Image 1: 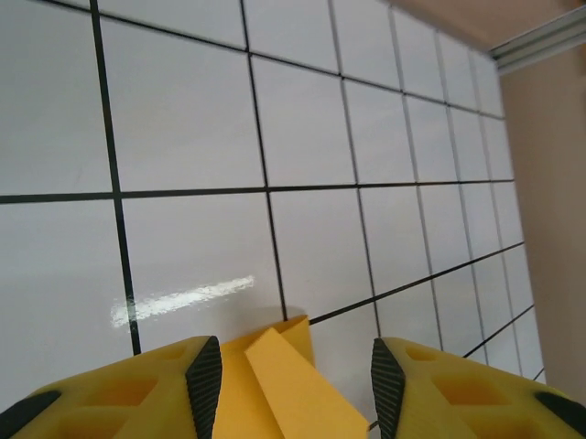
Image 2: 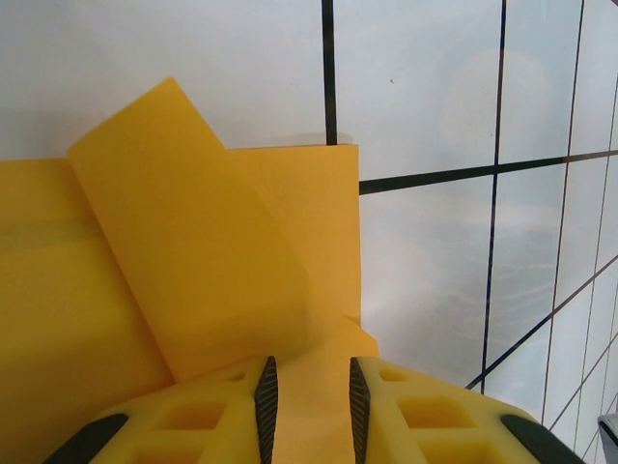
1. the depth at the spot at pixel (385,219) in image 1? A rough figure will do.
34 centimeters
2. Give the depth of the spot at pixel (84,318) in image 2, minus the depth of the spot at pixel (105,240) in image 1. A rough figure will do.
-12 centimeters
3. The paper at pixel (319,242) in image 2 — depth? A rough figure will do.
10 centimeters
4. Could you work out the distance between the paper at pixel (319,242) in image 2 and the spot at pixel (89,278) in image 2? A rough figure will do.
5 centimeters
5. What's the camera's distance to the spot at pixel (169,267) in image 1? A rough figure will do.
21 centimeters
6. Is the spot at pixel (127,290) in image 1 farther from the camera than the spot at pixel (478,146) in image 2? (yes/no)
yes
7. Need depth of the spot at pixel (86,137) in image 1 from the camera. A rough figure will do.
18 centimeters
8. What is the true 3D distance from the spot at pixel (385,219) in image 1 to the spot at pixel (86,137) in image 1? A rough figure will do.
25 centimeters
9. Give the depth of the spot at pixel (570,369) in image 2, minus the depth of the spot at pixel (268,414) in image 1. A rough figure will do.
7 centimeters
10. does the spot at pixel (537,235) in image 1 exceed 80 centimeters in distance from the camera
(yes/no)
no
